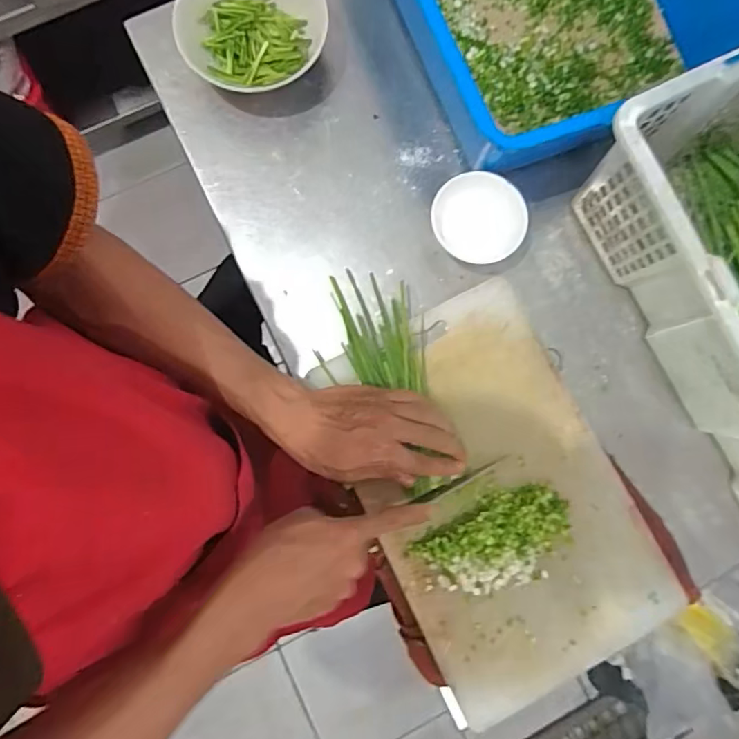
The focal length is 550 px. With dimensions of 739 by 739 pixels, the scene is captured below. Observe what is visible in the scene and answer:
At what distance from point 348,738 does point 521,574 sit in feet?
3.491

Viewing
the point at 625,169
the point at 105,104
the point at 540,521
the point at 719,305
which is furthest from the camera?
the point at 105,104

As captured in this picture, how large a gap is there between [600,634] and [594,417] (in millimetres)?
194

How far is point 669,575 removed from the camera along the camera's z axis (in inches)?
20.93

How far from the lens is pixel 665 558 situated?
536 millimetres

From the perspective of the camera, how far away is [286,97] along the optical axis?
569mm

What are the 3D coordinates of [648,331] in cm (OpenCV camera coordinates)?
(28.1, -4.1, 55.2)

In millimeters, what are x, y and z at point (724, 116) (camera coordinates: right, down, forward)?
(366, -262, 536)

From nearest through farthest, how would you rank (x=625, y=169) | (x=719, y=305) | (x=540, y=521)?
(x=719, y=305) → (x=625, y=169) → (x=540, y=521)

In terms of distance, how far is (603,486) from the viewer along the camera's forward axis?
538mm

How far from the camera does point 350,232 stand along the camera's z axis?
55.5 centimetres

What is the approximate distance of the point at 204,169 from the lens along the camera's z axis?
1.858ft

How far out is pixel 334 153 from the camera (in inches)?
22.28

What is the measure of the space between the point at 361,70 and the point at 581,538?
1.741 ft

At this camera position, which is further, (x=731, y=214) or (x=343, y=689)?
(x=343, y=689)

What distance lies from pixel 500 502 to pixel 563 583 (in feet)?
0.298

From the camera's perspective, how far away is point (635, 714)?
144.7cm

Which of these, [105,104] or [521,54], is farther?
[105,104]

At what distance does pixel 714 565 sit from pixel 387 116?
559mm

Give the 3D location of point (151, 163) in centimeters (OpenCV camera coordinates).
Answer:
(-58.8, -55.8, 141.1)

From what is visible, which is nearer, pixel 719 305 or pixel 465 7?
pixel 719 305

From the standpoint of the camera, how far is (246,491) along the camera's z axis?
1.586ft

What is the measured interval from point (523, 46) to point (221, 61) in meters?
0.331
